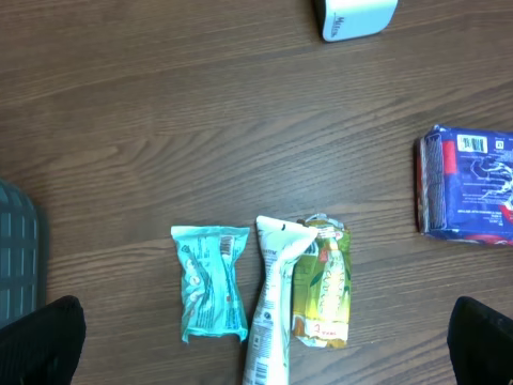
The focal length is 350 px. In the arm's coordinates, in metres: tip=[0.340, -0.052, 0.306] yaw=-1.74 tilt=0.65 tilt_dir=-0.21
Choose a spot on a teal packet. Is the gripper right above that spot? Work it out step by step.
Teal packet: pixel (210, 245)
Spot straight below the gripper: (250, 274)
Error right in the picture ~ -0.045 m
Error up in the picture ~ 0.032 m
Picture right, in the arm's axes = (cos(yaw), sin(yaw)) = (cos(-1.74), sin(-1.74)) = (-0.168, -0.986)
Picture up, in the arm's axes = (-sin(yaw), cos(yaw)) = (0.986, -0.168)
Move = error right * picture right + error up * picture up = -0.045 * (-0.168, -0.986) + 0.032 * (0.986, -0.168) = (0.039, 0.039) m
New position = tip + move = (0.340, -0.052) + (0.039, 0.039) = (0.379, -0.013) m
Distance to move = sqrt(0.039**2 + 0.039**2) = 0.055 m
Lined up (within 0.02 m)? 0.055 >= 0.02, so no
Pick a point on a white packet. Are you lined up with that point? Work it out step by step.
White packet: pixel (285, 236)
Spot straight below the gripper: (250, 274)
Error right in the picture ~ 0.037 m
Error up in the picture ~ 0.041 m
Picture right, in the arm's axes = (cos(yaw), sin(yaw)) = (cos(-1.74), sin(-1.74)) = (-0.168, -0.986)
Picture up, in the arm's axes = (-sin(yaw), cos(yaw)) = (0.986, -0.168)
Move = error right * picture right + error up * picture up = 0.037 * (-0.168, -0.986) + 0.041 * (0.986, -0.168) = (0.034, -0.043) m
New position = tip + move = (0.340, -0.052) + (0.034, -0.043) = (0.374, -0.095) m
Distance to move = sqrt(0.034**2 + (-0.043)**2) = 0.055 m
Lined up (within 0.02 m)? 0.055 >= 0.02, so no
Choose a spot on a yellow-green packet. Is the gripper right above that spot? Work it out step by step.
Yellow-green packet: pixel (324, 265)
Spot straight below the gripper: (250, 274)
Error right in the picture ~ 0.077 m
Error up in the picture ~ 0.011 m
Picture right, in the arm's axes = (cos(yaw), sin(yaw)) = (cos(-1.74), sin(-1.74)) = (-0.168, -0.986)
Picture up, in the arm's axes = (-sin(yaw), cos(yaw)) = (0.986, -0.168)
Move = error right * picture right + error up * picture up = 0.077 * (-0.168, -0.986) + 0.011 * (0.986, -0.168) = (-0.002, -0.078) m
New position = tip + move = (0.340, -0.052) + (-0.002, -0.078) = (0.338, -0.130) m
Distance to move = sqrt((-0.002)**2 + (-0.078)**2) = 0.078 m
Lined up (within 0.02 m)? 0.078 >= 0.02, so no
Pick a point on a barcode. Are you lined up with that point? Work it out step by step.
Barcode: pixel (470, 143)
Spot straight below the gripper: (250, 274)
Error right in the picture ~ 0.238 m
Error up in the picture ~ 0.141 m
Picture right, in the arm's axes = (cos(yaw), sin(yaw)) = (cos(-1.74), sin(-1.74)) = (-0.168, -0.986)
Picture up, in the arm's axes = (-sin(yaw), cos(yaw)) = (0.986, -0.168)
Move = error right * picture right + error up * picture up = 0.238 * (-0.168, -0.986) + 0.141 * (0.986, -0.168) = (0.099, -0.258) m
New position = tip + move = (0.340, -0.052) + (0.099, -0.258) = (0.439, -0.310) m
Distance to move = sqrt(0.099**2 + (-0.258)**2) = 0.276 m
Lined up (within 0.02 m)? 0.276 >= 0.02, so no
